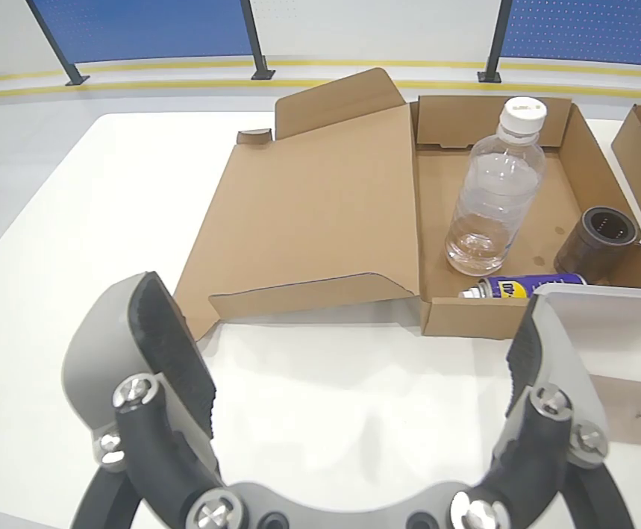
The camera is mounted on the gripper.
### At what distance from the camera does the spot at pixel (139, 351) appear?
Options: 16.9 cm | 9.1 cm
9.1 cm

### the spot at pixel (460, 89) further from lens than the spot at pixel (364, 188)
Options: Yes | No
Yes

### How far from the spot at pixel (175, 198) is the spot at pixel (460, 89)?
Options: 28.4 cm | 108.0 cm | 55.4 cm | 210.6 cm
210.6 cm

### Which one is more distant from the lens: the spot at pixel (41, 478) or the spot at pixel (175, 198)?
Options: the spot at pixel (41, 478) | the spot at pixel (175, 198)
the spot at pixel (175, 198)

